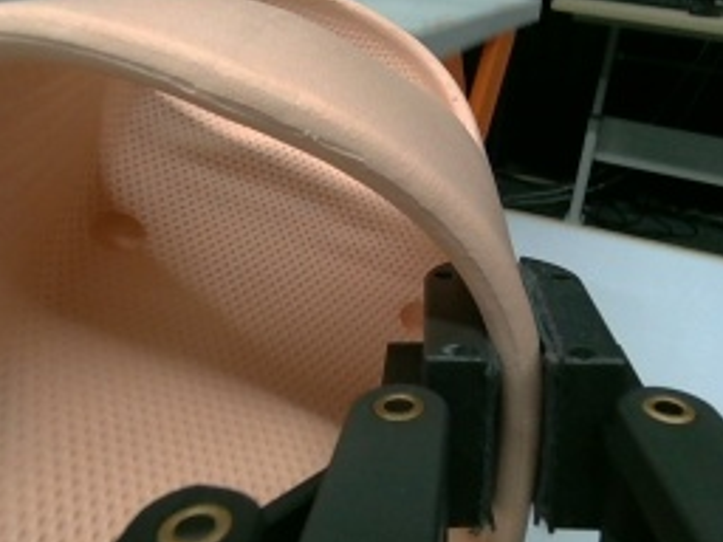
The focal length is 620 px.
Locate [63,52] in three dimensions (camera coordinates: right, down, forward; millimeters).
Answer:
(-32, -24, 71)

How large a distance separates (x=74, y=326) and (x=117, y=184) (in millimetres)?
36

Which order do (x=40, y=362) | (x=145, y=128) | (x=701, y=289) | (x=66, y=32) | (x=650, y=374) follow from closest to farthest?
(x=66, y=32) < (x=40, y=362) < (x=145, y=128) < (x=650, y=374) < (x=701, y=289)

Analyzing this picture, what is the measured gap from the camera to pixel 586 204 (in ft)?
7.218

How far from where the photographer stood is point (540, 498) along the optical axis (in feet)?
0.257

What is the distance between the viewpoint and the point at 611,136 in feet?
6.324

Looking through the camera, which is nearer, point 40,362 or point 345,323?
point 40,362

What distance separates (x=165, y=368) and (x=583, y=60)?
2.164 metres

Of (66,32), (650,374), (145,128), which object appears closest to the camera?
(66,32)

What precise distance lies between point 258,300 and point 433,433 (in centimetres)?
10.6

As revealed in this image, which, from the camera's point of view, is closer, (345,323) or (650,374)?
(345,323)

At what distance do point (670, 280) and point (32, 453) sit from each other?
0.418 meters

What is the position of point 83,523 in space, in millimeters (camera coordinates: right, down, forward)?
(-46, 43, 110)

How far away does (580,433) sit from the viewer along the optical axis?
0.074m

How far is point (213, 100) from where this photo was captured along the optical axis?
7.1 centimetres

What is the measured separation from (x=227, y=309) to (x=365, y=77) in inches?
3.76

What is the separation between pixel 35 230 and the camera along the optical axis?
0.122 meters

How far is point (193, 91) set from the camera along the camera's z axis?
0.231 feet

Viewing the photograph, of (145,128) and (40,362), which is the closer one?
(40,362)

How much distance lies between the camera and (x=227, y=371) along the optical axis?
161 mm

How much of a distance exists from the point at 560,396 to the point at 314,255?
0.100 m

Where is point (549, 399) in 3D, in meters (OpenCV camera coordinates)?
(0.024, 0.016, 0.075)

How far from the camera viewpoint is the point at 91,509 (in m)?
0.113
